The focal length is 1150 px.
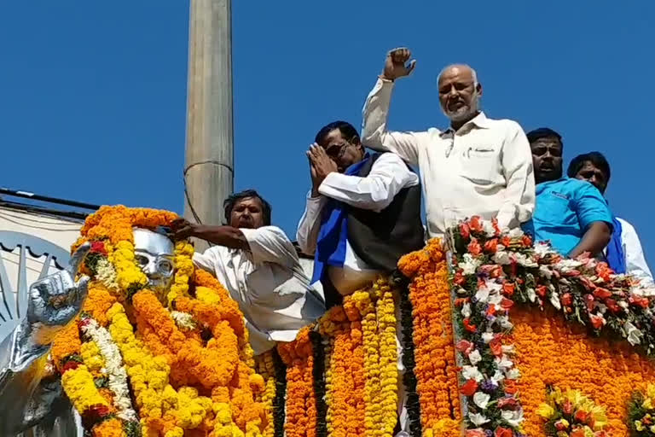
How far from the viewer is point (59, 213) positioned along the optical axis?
11.9 meters

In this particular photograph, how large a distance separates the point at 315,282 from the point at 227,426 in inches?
67.2

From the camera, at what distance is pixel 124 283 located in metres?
7.11

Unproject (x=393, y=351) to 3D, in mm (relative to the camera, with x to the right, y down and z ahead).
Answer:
(412, 827, 7156)

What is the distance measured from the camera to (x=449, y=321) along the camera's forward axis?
6.86 metres

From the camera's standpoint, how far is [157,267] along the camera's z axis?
24.1ft

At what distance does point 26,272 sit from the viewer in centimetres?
1095

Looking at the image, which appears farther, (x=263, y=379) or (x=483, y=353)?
(x=263, y=379)

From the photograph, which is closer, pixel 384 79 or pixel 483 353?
pixel 483 353

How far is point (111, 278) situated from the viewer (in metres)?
7.19

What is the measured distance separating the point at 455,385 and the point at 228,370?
1.41 meters

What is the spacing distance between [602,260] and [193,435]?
3061mm

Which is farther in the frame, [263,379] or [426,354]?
[263,379]

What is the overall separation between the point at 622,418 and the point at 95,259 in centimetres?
342

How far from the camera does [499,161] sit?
748cm

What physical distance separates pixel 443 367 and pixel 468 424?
443 mm

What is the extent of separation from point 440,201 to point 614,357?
4.85 feet

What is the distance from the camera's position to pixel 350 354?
751 cm

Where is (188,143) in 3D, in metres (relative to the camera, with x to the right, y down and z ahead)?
(-1.30, -0.70, 10.72)

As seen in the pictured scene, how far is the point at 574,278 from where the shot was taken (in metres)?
7.14

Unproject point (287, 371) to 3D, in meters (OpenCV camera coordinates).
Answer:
(-0.28, 1.08, 8.07)
